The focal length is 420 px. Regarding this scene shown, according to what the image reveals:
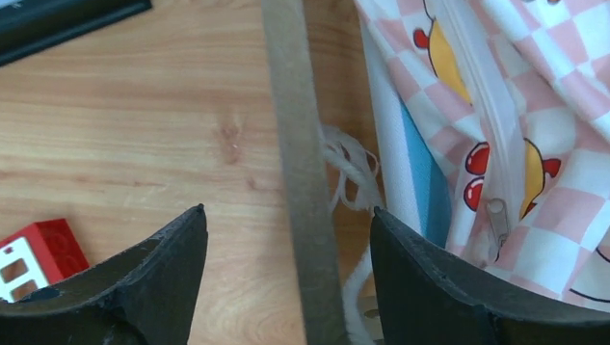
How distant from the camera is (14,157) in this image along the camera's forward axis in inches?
10.76

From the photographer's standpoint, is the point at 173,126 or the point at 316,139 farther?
the point at 173,126

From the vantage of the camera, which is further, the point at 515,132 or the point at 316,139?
the point at 515,132

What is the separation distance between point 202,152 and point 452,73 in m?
0.167

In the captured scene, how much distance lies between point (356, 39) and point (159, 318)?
225 millimetres

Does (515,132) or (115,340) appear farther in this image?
(515,132)

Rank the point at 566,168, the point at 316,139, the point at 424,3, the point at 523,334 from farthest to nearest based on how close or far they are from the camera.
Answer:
the point at 424,3
the point at 566,168
the point at 316,139
the point at 523,334

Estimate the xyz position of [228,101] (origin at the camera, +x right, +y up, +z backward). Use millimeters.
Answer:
(-50, 47, -272)

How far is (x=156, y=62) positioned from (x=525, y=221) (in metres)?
0.236

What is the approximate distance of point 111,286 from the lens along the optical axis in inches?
3.06

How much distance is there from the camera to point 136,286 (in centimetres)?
8.0

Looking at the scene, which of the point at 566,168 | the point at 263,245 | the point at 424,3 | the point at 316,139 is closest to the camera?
the point at 316,139

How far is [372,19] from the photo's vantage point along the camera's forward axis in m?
0.161

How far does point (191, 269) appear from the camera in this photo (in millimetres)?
122

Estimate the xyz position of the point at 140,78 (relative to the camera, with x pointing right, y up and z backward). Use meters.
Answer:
(-0.110, 0.063, -0.274)

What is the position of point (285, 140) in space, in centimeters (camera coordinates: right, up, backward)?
(-0.6, 0.9, -12.1)

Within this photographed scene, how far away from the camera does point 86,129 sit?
273mm

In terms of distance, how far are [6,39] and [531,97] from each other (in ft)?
0.955

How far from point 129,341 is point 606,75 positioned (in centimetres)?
16.1

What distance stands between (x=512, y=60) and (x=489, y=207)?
0.053 metres

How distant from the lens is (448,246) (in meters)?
0.152

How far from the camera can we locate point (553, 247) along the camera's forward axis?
0.130 meters

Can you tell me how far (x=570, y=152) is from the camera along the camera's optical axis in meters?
0.142
